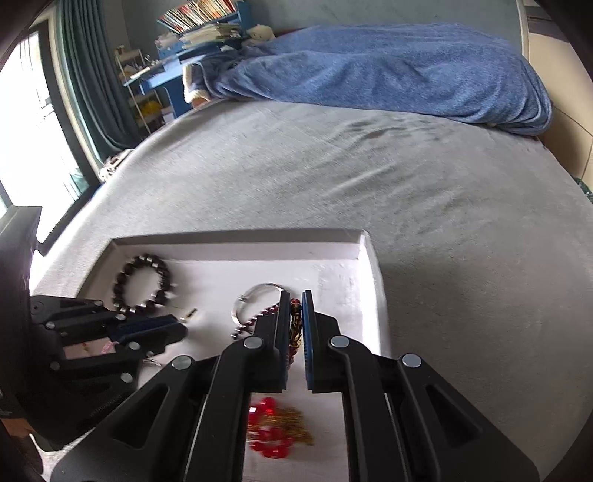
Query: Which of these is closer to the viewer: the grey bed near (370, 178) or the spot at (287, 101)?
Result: The grey bed near (370, 178).
